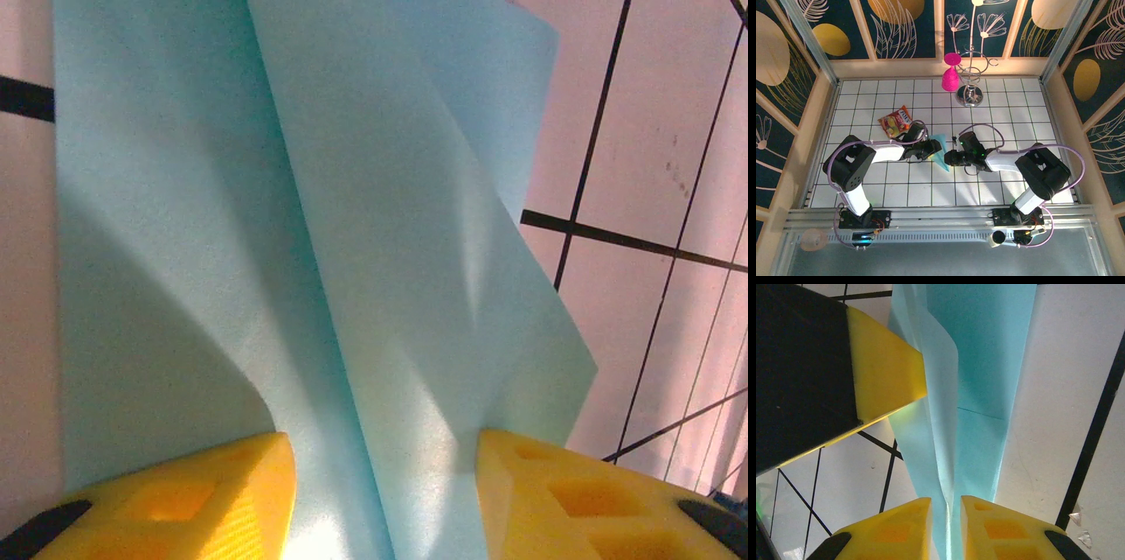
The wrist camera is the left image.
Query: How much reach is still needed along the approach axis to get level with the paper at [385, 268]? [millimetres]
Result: 10
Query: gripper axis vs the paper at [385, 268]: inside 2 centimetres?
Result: No.
